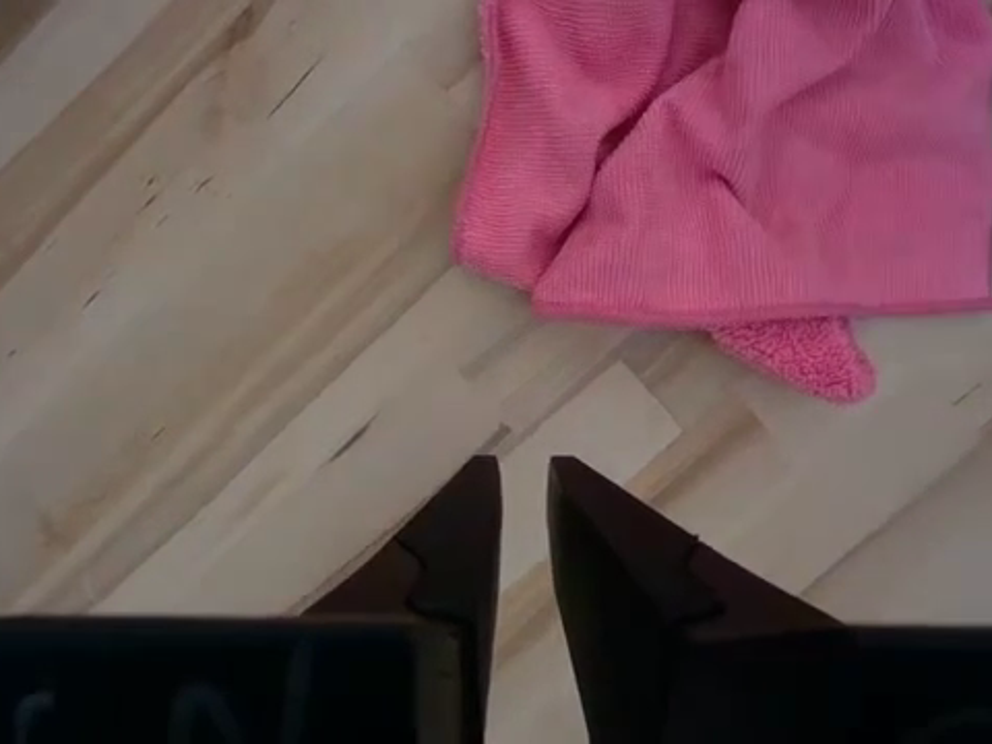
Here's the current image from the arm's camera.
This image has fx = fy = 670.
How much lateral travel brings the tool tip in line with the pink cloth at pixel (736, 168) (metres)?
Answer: 0.080 m right.
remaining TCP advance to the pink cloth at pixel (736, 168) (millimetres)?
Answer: About 142 mm.
